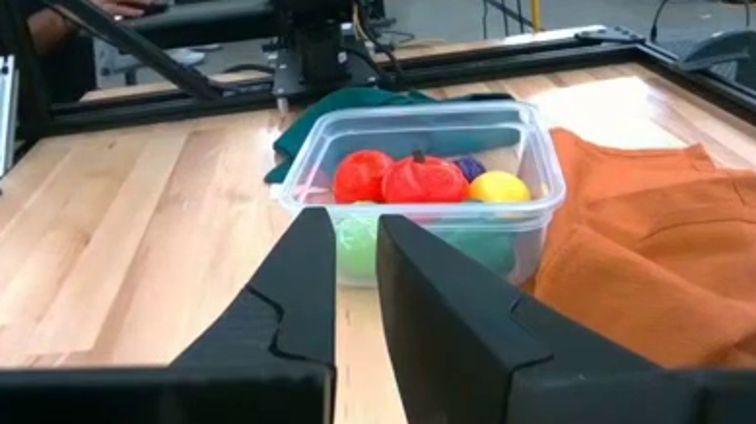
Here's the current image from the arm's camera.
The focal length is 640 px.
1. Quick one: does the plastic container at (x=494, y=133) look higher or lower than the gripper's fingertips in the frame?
higher
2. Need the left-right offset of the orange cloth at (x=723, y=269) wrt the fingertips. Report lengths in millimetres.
209 millimetres right
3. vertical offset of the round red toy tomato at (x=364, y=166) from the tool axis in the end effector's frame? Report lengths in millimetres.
118 millimetres down
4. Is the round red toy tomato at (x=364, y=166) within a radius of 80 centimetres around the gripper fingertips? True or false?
true
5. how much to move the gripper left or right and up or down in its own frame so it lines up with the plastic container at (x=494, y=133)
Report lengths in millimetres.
154 millimetres right, then 121 millimetres down
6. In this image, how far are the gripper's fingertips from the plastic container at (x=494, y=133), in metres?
around 0.423 metres
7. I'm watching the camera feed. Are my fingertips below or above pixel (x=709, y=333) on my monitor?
above
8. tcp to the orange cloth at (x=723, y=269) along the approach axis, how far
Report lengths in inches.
around 7.0 inches
